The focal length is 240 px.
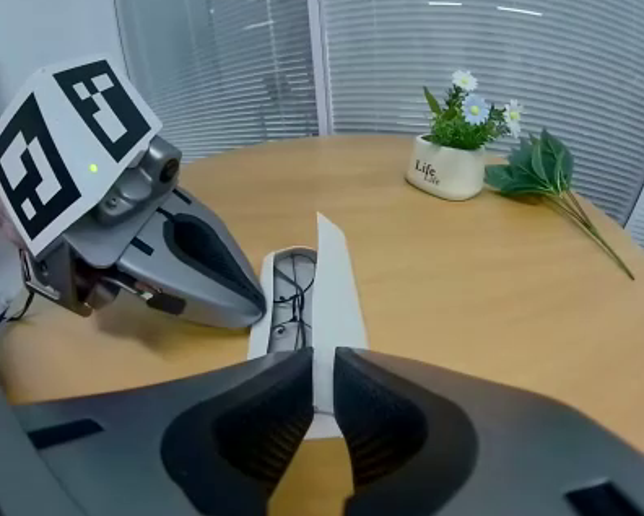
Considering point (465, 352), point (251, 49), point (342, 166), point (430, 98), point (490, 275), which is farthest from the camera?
point (251, 49)

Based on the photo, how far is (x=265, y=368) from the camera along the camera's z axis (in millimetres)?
91

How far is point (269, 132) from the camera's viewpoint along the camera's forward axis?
855 mm

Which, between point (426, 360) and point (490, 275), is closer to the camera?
point (426, 360)

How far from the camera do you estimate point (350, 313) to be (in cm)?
16.0

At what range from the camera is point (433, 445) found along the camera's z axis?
0.045 m

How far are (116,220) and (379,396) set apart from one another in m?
0.149

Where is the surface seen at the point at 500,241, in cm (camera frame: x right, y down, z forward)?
(22.2, -1.5, 26.8)

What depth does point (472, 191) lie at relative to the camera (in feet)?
1.112

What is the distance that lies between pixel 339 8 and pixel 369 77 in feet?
0.764

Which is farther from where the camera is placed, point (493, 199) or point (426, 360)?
point (493, 199)

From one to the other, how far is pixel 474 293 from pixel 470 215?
15.2cm

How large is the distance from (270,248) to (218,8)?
988 millimetres

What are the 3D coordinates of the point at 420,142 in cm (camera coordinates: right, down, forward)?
(15.9, -18.2, 35.1)

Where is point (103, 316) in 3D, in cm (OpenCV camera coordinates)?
(-23.4, 7.0, 21.3)

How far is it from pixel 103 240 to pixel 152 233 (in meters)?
0.033

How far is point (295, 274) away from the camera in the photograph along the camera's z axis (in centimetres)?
24.2

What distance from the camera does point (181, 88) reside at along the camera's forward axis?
862mm

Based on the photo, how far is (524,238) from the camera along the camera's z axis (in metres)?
0.267

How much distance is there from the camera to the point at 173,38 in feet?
2.333

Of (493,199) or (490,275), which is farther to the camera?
(493,199)

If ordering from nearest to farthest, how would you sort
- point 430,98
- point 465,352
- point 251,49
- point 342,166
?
point 465,352
point 430,98
point 342,166
point 251,49

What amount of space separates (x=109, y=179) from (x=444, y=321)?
0.246m
